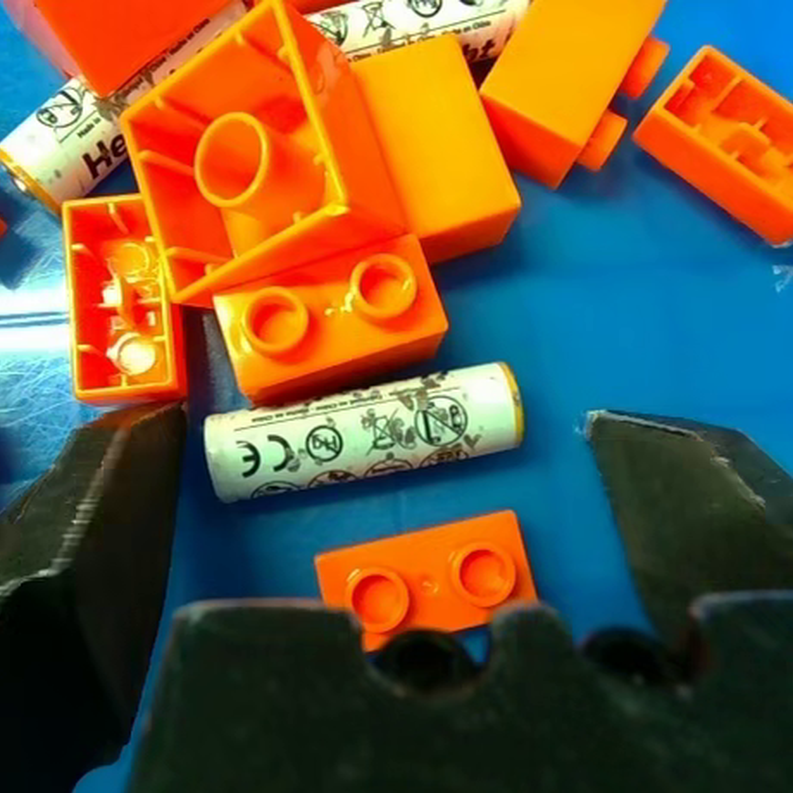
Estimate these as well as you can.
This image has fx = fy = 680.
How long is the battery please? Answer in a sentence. At its longest, the battery measures roughly 1.8 inches.
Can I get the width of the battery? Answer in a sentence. The estimated width of the battery is 0.5 inches.
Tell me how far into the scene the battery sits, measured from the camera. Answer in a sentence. In camera coordinates, the battery has a depth of 3.8 inches.
